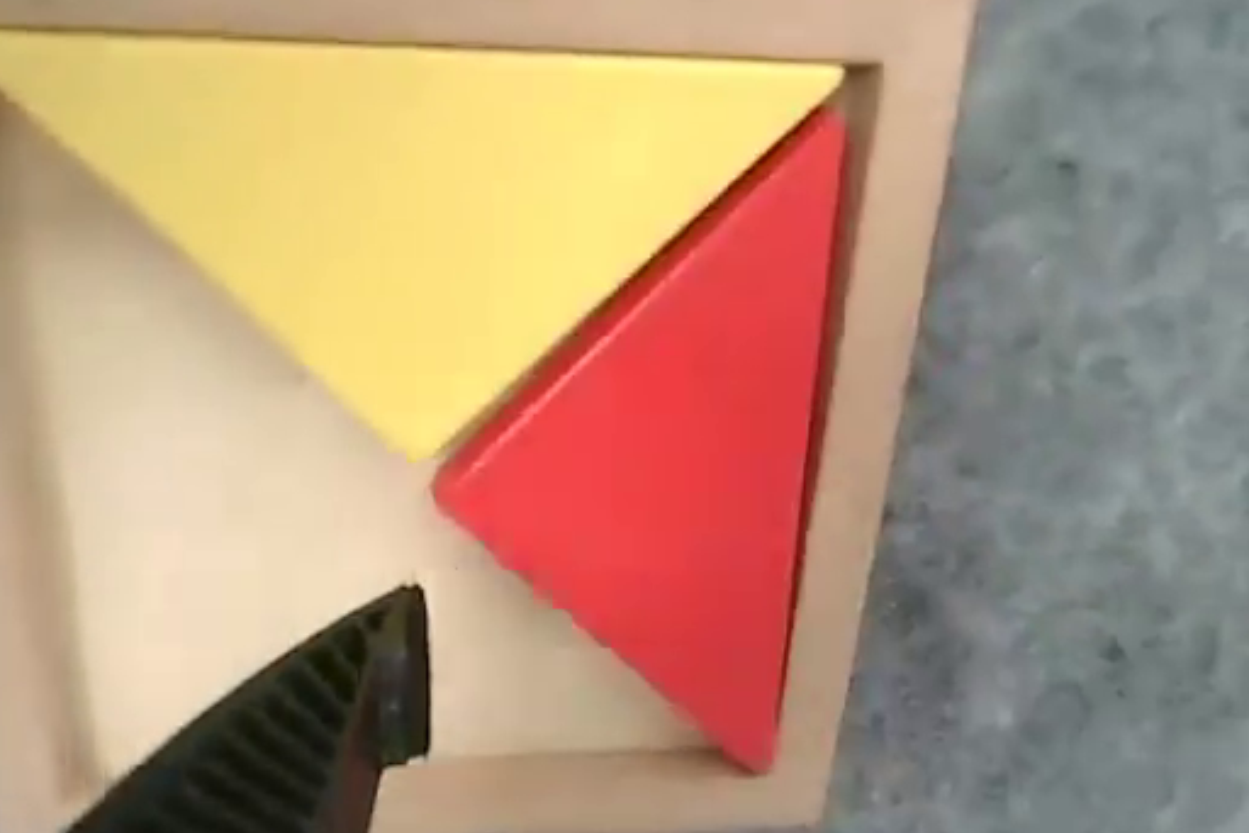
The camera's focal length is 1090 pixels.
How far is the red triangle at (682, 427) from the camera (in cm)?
14.2
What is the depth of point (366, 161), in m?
0.12
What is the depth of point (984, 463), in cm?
15.9
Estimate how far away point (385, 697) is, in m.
0.11
